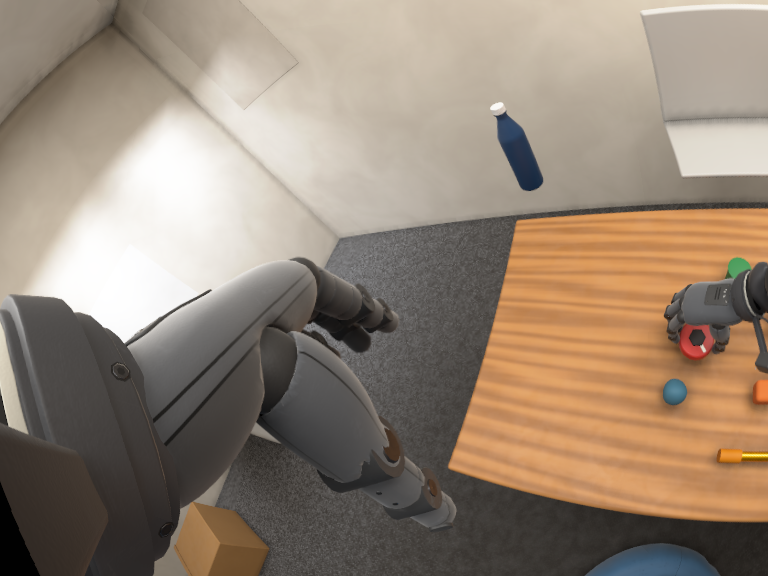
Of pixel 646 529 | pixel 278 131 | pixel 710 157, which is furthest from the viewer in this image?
pixel 278 131

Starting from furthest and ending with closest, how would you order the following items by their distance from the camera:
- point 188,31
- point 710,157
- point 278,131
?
point 278,131
point 188,31
point 710,157

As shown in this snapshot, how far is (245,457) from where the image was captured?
2.00 meters

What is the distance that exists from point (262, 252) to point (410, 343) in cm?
125.9

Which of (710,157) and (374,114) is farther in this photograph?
(374,114)

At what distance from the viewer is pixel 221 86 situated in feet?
5.38

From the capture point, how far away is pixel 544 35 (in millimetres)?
885

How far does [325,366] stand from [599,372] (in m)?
0.57

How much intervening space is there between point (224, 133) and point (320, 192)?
0.83 m

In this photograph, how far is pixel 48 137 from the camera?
1114 mm

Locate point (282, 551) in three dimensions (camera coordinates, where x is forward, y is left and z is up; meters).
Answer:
(1.405, 0.557, -1.446)

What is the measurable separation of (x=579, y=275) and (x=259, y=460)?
6.942ft

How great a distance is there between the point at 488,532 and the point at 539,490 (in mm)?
820

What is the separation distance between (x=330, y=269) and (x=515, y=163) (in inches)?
79.76

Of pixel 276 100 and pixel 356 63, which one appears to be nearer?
pixel 356 63

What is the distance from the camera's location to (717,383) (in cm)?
33.6

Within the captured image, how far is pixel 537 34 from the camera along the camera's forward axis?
0.89m

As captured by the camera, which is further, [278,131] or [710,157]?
[278,131]

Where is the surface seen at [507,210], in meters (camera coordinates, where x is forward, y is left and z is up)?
(1.797, -0.700, 0.439)

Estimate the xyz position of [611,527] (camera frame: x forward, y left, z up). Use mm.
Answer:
(751, -765, -805)

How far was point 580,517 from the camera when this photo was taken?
0.84 m

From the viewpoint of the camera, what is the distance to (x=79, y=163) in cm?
130.0

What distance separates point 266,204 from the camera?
2301mm
